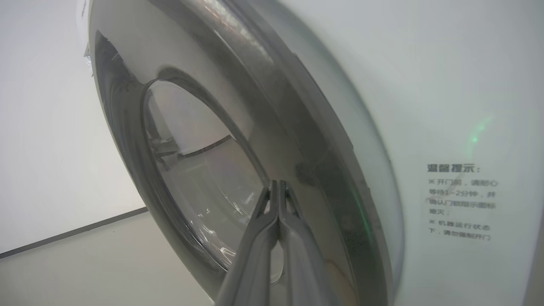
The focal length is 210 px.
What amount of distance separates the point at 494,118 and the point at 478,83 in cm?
1.7

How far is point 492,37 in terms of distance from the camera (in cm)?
7.7

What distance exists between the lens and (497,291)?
116 mm

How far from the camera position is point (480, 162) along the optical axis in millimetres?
97

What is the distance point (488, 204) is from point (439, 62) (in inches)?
2.99

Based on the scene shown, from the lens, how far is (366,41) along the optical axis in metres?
0.110

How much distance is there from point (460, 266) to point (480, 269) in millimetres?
10

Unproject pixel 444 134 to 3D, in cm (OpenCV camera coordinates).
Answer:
(8.8, -1.7, 10.3)

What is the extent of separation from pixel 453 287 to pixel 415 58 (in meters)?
0.147

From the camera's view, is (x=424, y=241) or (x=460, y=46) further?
(x=424, y=241)

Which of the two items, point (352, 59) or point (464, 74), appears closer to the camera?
point (464, 74)

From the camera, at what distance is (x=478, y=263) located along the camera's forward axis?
4.59 inches

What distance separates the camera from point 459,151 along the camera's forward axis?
0.332 ft

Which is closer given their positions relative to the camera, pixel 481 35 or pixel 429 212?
pixel 481 35

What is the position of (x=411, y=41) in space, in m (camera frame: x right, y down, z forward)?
(0.066, -0.060, 0.095)

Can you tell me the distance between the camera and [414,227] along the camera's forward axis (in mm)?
139

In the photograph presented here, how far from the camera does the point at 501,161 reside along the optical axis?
0.301 ft
